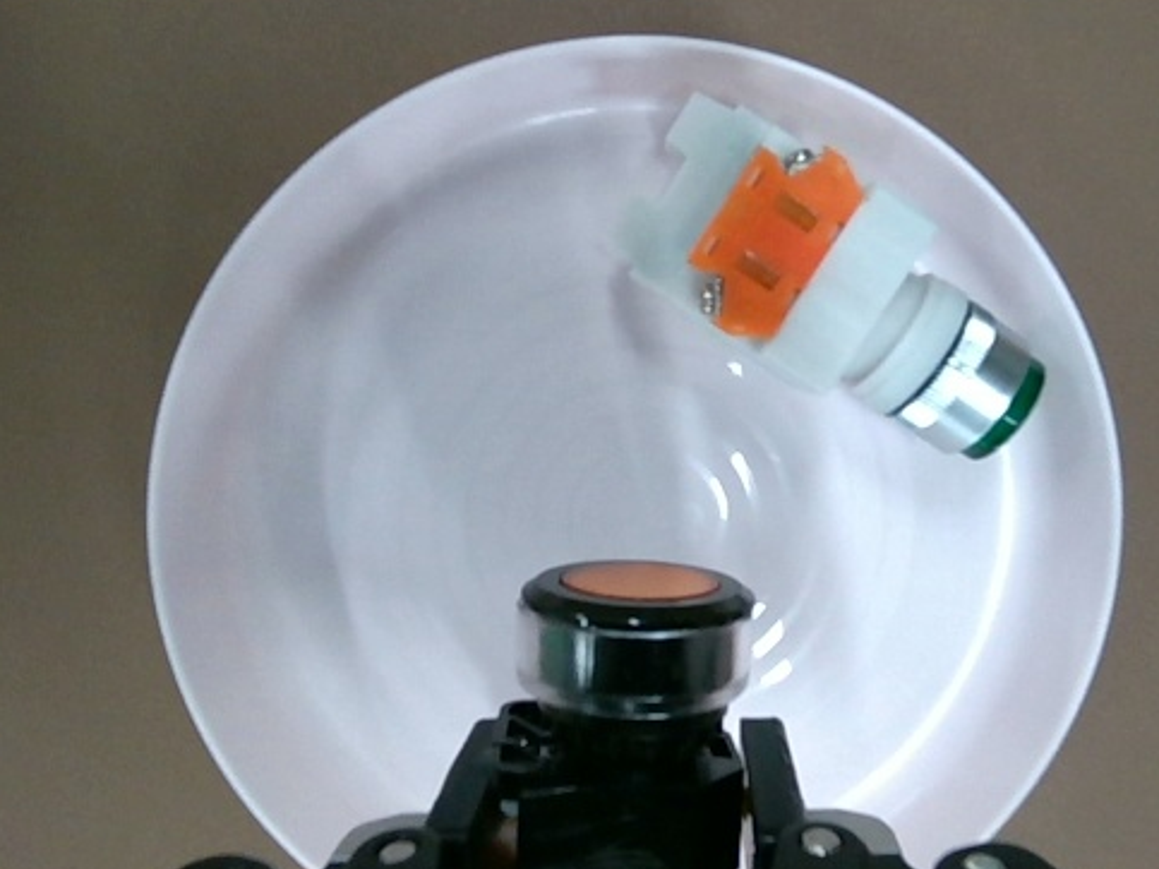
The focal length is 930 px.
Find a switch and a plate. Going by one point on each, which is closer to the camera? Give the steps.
Switch: at (634, 656), depth ≈ 12.2 cm
Plate: at (351, 474), depth ≈ 18.4 cm
Comparison: 12.2 < 18.4
Closer: switch
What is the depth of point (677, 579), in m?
0.140
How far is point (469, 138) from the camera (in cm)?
17.2
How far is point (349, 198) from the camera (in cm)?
17.0
